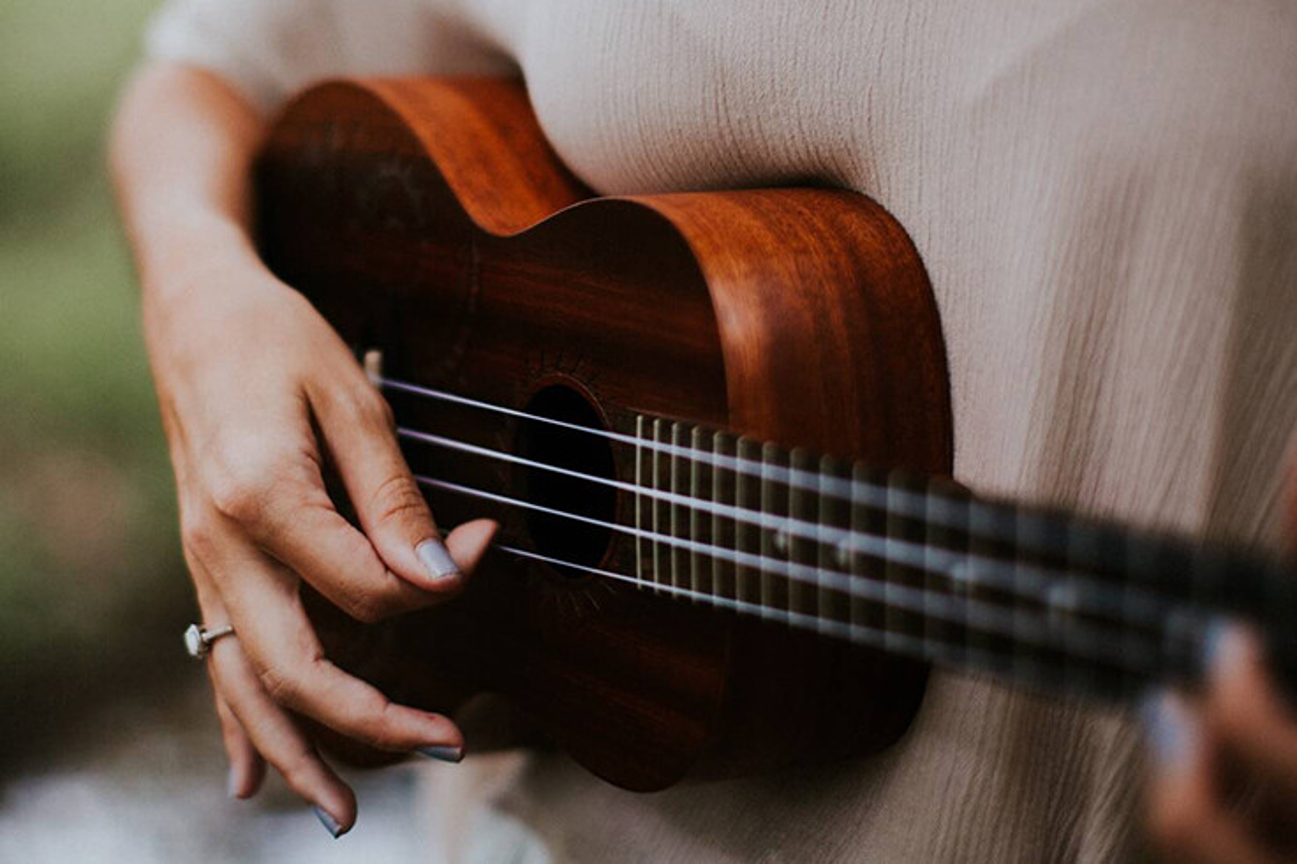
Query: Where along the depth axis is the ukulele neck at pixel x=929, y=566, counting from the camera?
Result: 551 mm
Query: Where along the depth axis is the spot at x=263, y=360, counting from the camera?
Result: 763 mm
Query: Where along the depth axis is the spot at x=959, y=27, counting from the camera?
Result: 617 mm
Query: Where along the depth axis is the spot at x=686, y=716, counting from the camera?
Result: 647 mm
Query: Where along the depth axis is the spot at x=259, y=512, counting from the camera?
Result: 710 mm
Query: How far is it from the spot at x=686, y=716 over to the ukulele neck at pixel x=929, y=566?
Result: 132 mm
